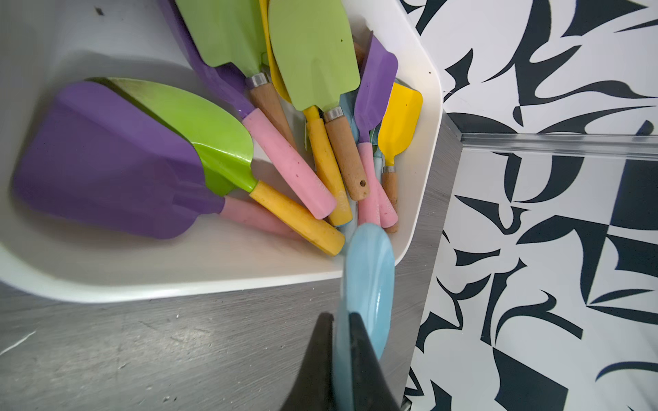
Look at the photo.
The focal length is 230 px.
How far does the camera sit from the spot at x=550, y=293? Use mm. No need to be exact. 516
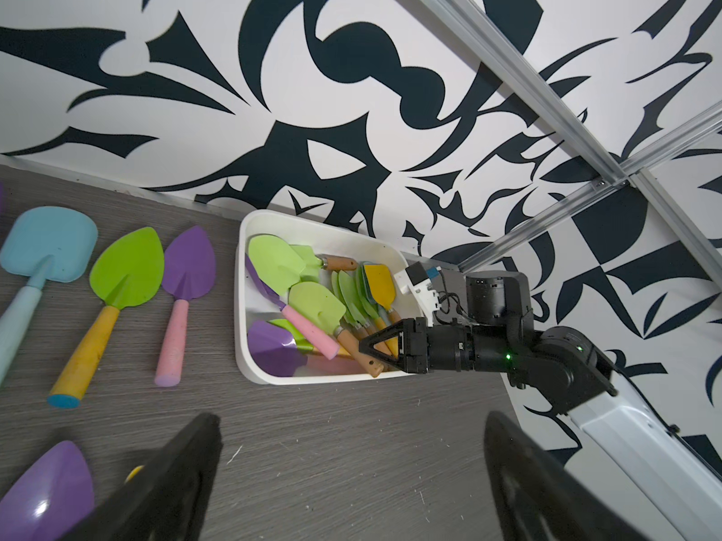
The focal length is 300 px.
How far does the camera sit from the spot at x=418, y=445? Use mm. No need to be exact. 545
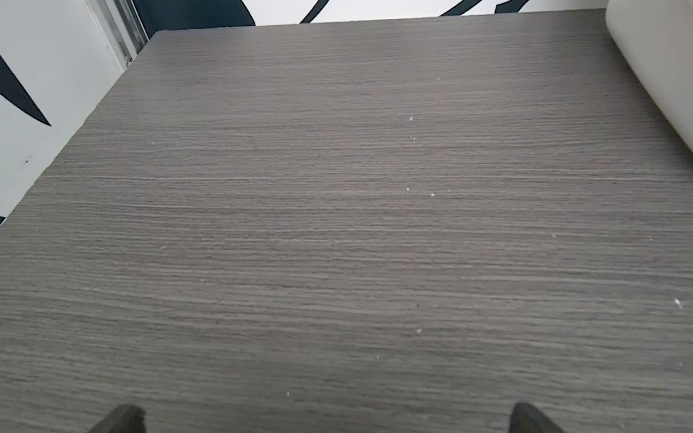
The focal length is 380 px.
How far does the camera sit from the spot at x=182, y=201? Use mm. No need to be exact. 239
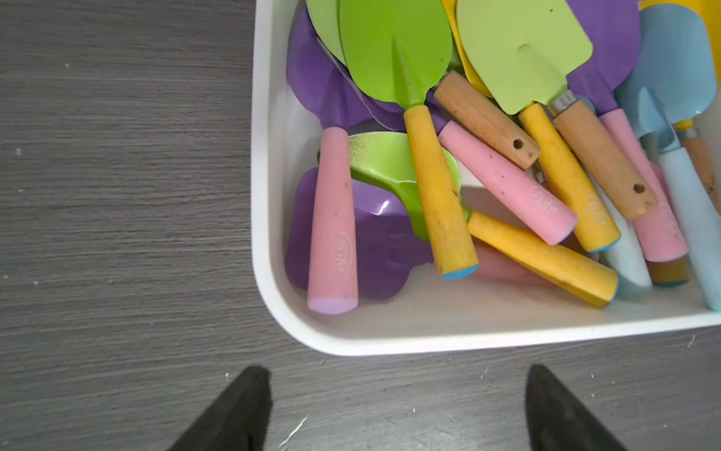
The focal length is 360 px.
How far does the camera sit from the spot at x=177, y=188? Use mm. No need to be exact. 234
